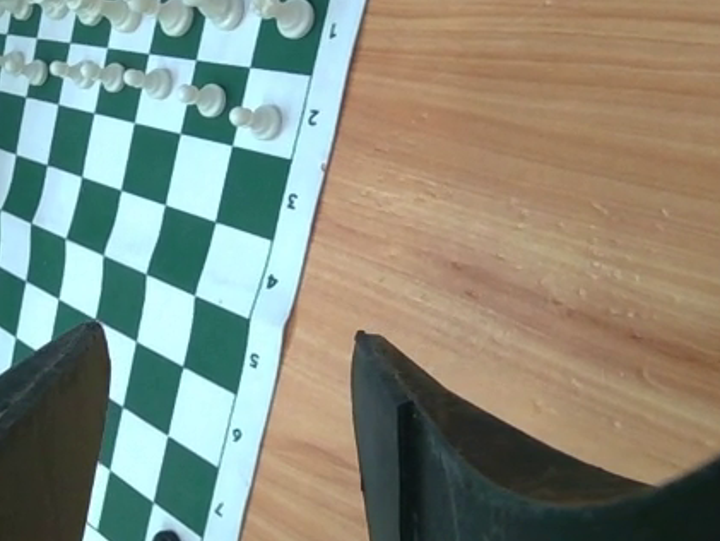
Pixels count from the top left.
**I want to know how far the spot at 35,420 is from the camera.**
96 millimeters.

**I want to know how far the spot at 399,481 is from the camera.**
96 millimeters.

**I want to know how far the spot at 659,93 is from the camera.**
246 millimeters.

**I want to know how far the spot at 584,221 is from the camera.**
257 millimeters.

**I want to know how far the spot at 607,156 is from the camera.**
254 millimeters.

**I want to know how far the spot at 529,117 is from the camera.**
268 millimeters.

